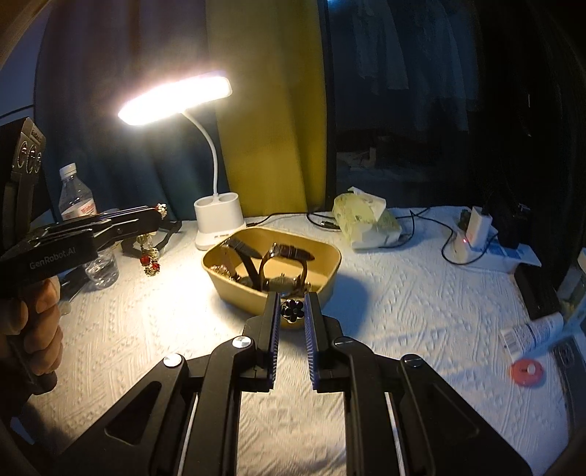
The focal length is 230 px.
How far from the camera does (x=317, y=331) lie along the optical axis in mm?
81

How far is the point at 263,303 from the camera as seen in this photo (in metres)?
0.22

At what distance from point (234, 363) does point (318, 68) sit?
414 mm

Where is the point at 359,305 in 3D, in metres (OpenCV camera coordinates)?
(0.081, 0.077, 0.258)

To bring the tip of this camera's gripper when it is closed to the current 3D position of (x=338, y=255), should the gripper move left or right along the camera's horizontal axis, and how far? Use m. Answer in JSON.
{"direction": "right", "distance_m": 0.054}

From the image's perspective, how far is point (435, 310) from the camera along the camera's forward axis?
22.9 centimetres

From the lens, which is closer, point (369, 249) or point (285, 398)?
point (285, 398)

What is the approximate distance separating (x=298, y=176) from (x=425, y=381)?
427mm

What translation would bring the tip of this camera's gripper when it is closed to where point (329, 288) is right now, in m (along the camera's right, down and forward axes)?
(0.040, 0.014, 0.113)

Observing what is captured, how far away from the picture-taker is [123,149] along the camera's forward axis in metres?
0.39

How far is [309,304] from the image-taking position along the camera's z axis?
0.345 ft

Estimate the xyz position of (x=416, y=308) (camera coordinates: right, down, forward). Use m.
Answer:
(0.153, 0.081, 0.238)

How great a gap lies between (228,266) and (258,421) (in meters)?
0.19

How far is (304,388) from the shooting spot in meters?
0.17

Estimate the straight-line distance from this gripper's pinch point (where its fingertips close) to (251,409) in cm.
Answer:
12.1

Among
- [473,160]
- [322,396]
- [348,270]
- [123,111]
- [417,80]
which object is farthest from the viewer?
[473,160]

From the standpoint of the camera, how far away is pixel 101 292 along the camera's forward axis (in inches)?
11.22

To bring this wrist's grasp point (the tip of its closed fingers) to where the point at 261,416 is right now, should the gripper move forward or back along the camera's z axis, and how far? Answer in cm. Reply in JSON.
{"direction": "forward", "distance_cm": 2.2}

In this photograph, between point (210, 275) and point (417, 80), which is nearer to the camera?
point (210, 275)

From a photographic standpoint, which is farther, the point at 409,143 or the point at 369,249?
the point at 409,143

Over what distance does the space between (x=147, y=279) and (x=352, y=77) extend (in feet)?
1.78

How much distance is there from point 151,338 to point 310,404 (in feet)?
0.66

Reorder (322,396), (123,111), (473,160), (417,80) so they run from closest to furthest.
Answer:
(322,396)
(123,111)
(417,80)
(473,160)

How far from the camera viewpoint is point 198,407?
4.2 cm

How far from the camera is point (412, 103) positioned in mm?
372

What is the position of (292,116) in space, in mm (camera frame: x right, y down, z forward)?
(1, -224, 356)

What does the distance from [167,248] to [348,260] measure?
342 mm
